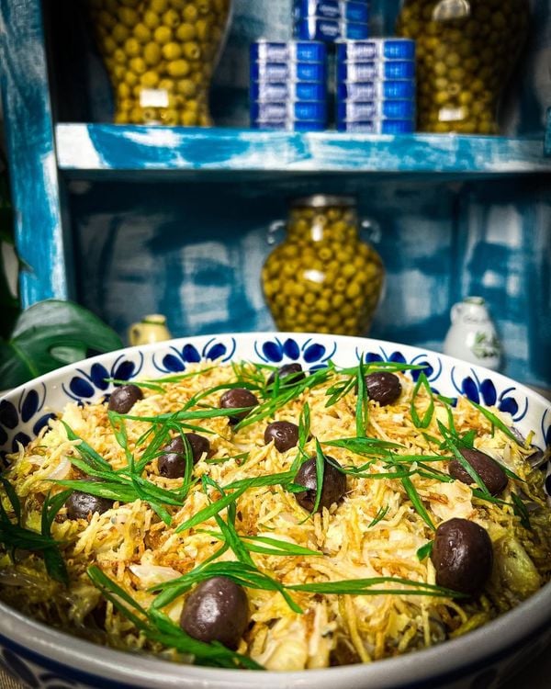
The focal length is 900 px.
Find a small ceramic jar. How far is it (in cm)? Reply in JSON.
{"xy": [473, 334], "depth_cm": 125.6}
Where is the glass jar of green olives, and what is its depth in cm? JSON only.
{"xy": [322, 270], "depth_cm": 117.4}
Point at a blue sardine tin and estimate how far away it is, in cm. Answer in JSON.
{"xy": [376, 110], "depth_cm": 115.3}
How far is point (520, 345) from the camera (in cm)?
135.4
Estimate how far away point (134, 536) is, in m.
0.748
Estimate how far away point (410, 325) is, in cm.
146.7
